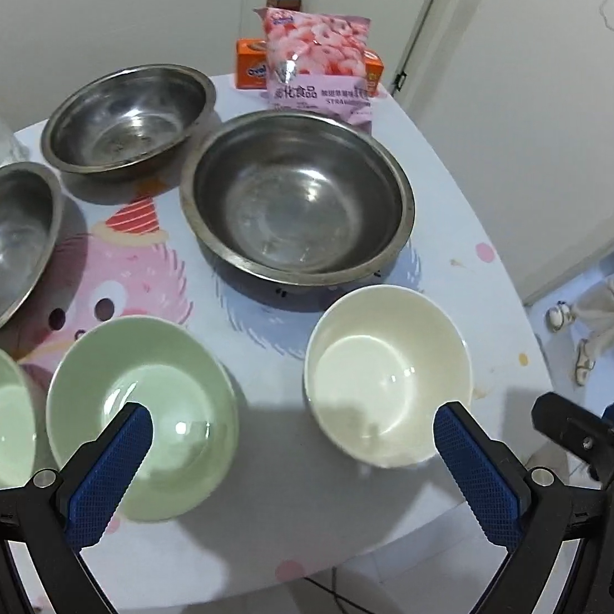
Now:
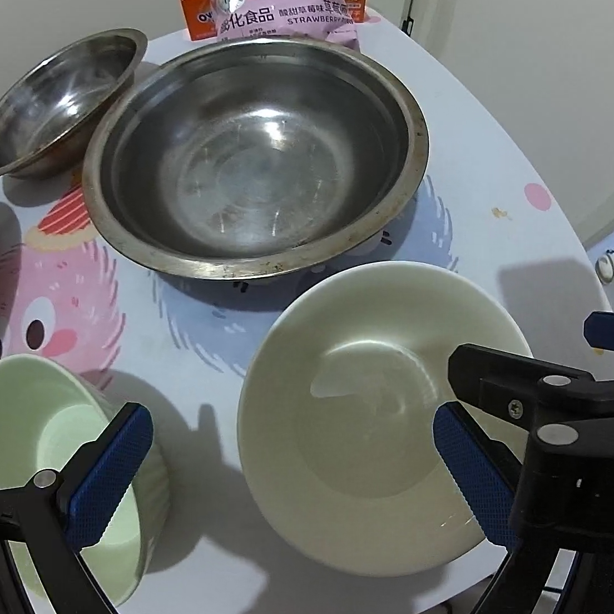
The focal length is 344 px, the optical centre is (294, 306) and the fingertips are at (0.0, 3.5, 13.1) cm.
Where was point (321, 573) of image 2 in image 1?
[325, 503]
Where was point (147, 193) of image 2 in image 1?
[217, 214]
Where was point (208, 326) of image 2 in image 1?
[257, 317]
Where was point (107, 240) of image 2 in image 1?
[201, 242]
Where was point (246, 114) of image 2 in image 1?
[289, 169]
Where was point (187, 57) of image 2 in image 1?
[258, 116]
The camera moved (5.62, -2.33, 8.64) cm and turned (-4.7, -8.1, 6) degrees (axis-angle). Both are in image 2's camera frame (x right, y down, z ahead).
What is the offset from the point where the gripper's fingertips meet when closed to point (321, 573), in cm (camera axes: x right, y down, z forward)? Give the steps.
Same point in image 1: (325, 503)
Lens distortion: too large to triangulate
Estimated depth ~ 15.0 cm
Right of the camera ~ 1.5 cm
Down from the camera ~ 15.0 cm
From the fingertips = (right, down, depth) - fingertips = (1.5, 15.0, 15.0) - (0.0, 3.5, 13.1) = (1.5, 11.5, 1.9) cm
Between the fingers? no
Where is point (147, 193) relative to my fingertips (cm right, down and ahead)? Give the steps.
Same point in image 1: (217, 214)
Lens distortion: too large to triangulate
Estimated depth ~ 18.6 cm
Right of the camera ~ -8.9 cm
Down from the camera ~ -6.8 cm
From the fingertips = (right, down, depth) - fingertips = (-8.9, -6.8, 18.6) - (0.0, 3.5, 13.1) = (-8.9, -10.3, 5.5) cm
Between the fingers? no
